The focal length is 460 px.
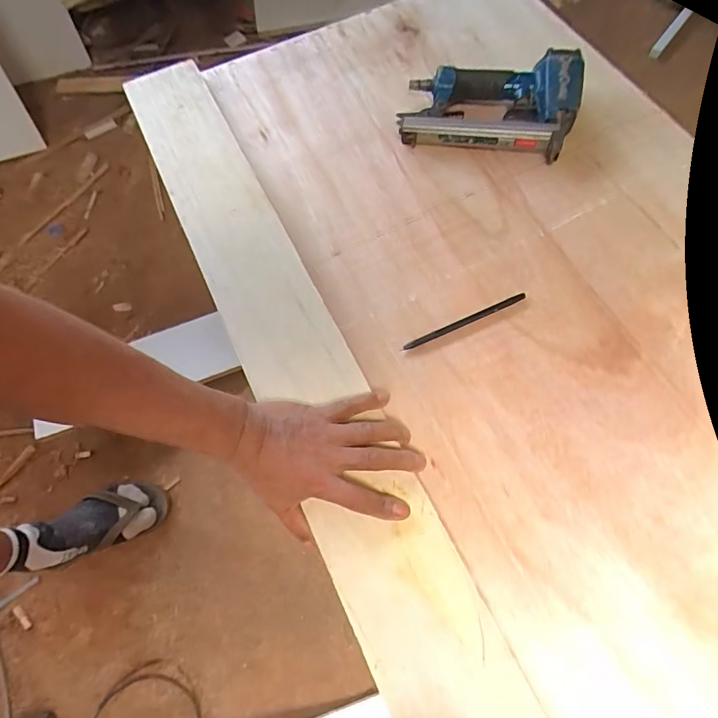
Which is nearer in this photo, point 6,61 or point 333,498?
point 333,498

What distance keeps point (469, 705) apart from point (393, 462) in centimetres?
17.4

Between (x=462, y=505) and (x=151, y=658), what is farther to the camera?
(x=151, y=658)

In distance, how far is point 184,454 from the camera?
840 mm

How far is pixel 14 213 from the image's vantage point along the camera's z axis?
107.7 centimetres

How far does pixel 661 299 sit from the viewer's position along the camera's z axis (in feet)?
1.465

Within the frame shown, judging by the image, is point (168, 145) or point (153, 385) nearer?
point (153, 385)

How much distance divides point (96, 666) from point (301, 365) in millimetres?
674

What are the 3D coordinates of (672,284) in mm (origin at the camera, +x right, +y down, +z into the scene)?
(312, -74, 454)

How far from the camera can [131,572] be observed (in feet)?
2.576

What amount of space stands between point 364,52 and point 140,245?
28.08 inches

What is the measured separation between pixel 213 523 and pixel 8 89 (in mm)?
1065

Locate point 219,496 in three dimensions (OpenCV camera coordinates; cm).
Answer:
(-24.0, 23.6, 78.5)

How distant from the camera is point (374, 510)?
363 mm

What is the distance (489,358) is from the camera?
1.418ft

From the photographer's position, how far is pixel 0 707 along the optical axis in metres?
0.707

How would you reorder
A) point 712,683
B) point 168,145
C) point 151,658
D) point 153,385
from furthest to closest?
point 151,658, point 168,145, point 712,683, point 153,385

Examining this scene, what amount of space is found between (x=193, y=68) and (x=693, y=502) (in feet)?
2.359

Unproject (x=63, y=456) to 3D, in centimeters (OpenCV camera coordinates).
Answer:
(-55.3, 18.3, 85.4)

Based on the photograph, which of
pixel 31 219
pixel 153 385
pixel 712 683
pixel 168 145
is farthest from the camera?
pixel 31 219

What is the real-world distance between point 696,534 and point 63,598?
3.006ft

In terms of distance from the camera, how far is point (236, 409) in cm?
36.8

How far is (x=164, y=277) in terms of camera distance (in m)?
1.072
